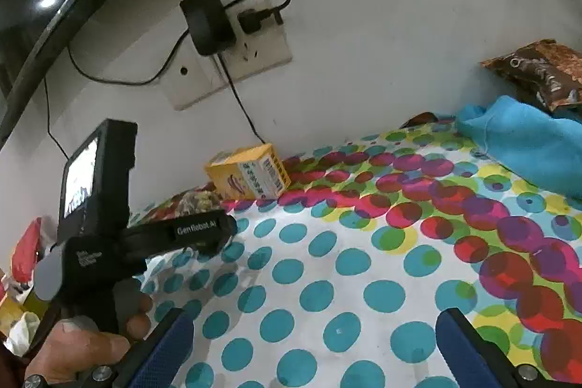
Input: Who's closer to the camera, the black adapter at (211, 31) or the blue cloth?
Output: the blue cloth
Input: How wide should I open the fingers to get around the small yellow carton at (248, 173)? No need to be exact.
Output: approximately 2 in
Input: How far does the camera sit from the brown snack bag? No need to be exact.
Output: approximately 7 in
